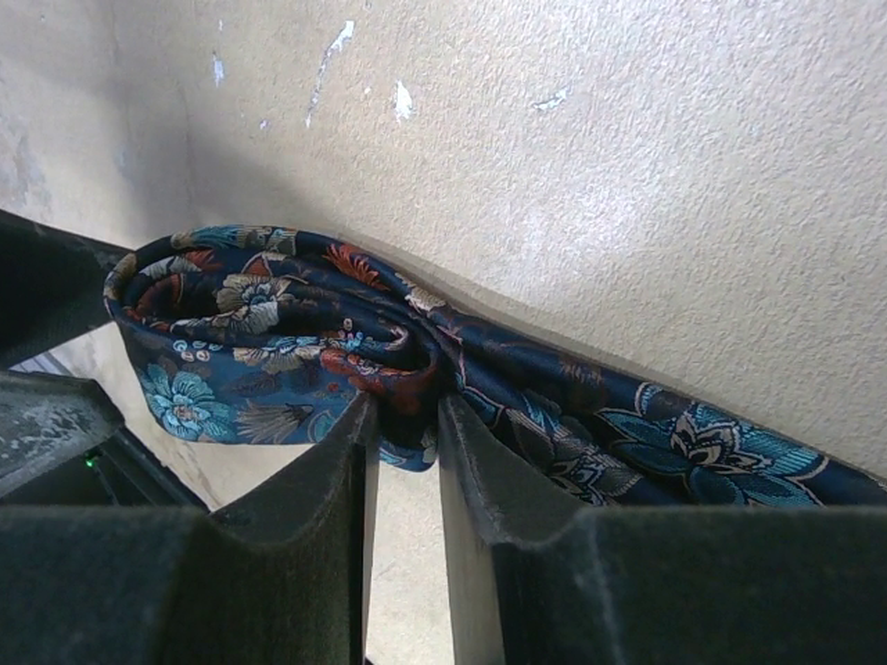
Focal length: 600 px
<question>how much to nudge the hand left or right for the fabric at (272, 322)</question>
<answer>Left: 33mm</answer>
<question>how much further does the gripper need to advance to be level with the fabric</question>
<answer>13mm</answer>
